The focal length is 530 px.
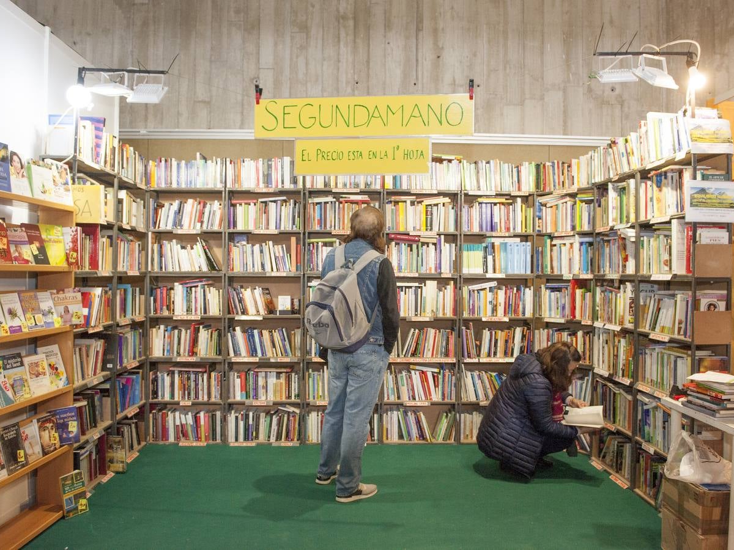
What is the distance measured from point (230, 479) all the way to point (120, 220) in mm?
2210

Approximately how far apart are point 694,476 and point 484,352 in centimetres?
240

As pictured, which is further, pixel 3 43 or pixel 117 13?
pixel 117 13

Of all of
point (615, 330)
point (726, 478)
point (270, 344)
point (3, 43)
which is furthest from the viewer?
point (270, 344)

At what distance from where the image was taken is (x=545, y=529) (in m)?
3.11

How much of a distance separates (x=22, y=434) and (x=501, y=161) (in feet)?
14.7

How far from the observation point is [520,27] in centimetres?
542

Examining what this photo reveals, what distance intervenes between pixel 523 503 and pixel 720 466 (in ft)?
3.98

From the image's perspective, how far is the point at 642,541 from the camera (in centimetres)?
297

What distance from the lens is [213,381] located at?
4.86 metres

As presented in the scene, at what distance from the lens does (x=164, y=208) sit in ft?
16.2

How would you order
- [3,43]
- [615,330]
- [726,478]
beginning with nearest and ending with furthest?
[726,478]
[3,43]
[615,330]

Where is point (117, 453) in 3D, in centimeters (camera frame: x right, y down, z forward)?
(-186, 133, 396)

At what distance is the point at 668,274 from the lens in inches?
136

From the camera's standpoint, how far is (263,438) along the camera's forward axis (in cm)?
482

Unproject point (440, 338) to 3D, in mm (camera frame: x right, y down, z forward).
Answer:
(689, 592, 4958)

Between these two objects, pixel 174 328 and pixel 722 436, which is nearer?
pixel 722 436

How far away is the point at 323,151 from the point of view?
329 cm

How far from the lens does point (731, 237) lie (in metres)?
3.27

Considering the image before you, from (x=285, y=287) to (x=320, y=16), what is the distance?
277cm

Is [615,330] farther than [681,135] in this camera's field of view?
Yes

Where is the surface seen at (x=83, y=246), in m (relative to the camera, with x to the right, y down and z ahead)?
(-1.97, -0.20, 3.69)

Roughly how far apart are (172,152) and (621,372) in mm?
4545
